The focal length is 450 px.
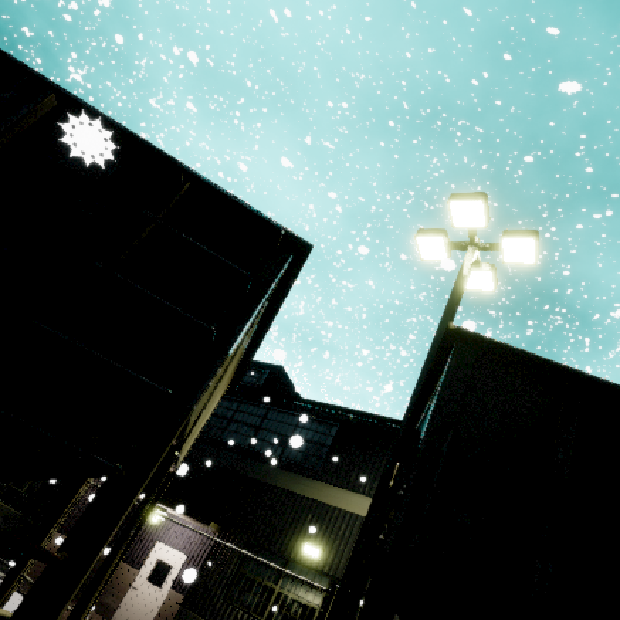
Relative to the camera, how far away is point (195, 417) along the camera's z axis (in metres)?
2.92

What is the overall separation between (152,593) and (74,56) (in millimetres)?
15378

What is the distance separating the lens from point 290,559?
11033 mm

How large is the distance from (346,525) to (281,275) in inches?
388

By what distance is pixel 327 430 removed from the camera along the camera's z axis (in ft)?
43.2

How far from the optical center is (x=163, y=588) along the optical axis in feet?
45.8

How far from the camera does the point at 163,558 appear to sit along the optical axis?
48.1 feet

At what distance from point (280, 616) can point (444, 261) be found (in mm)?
10247

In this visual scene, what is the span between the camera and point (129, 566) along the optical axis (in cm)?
1492

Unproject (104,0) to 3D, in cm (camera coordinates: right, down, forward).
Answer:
(-485, -739, 1230)

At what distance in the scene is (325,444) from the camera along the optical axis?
1287 cm

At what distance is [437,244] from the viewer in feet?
31.0

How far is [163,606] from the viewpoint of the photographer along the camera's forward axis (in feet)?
44.3

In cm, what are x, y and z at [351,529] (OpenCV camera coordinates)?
(105, 547, 1076)

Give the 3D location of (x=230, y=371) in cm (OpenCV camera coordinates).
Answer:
(-63, 52, 380)
